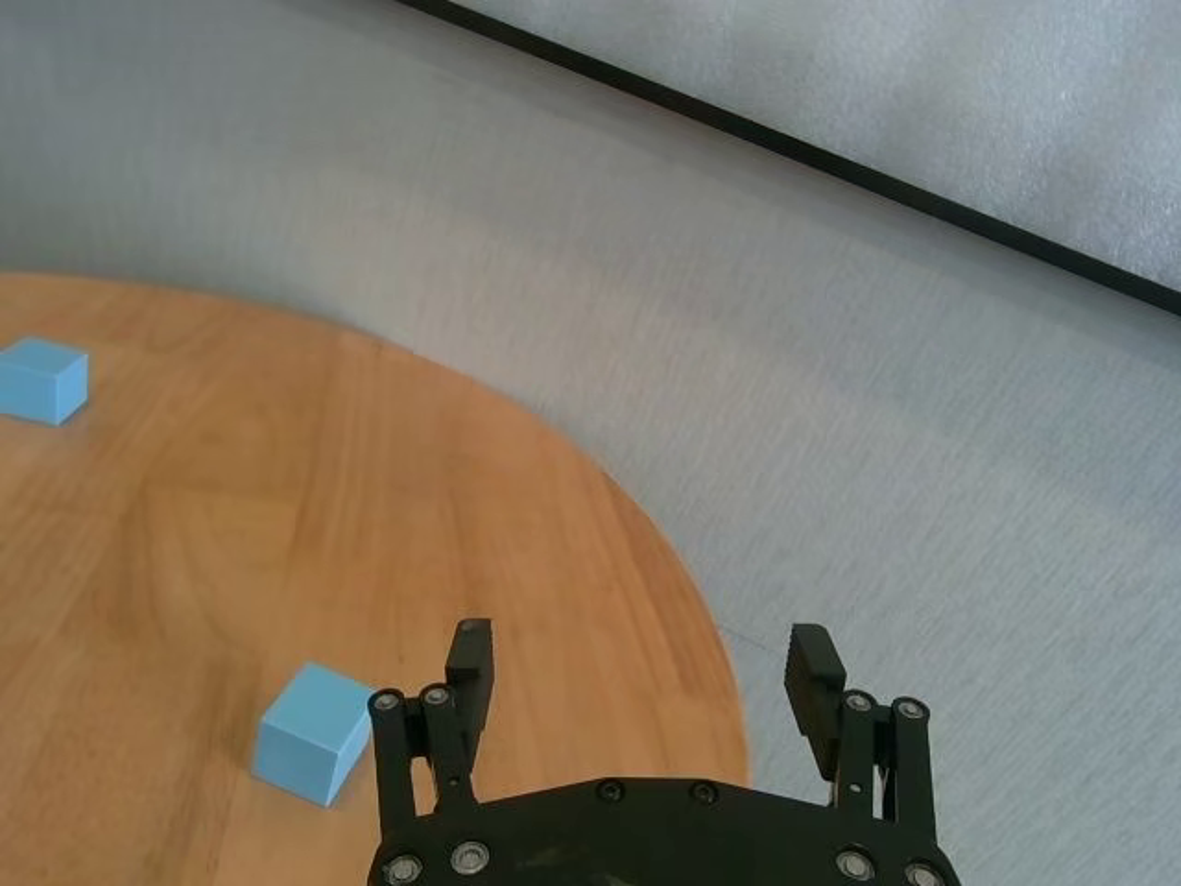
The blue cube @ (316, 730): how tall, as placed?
roughly 3.1 cm
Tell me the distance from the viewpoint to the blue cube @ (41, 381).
roughly 36.1 cm
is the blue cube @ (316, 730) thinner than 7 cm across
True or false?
true
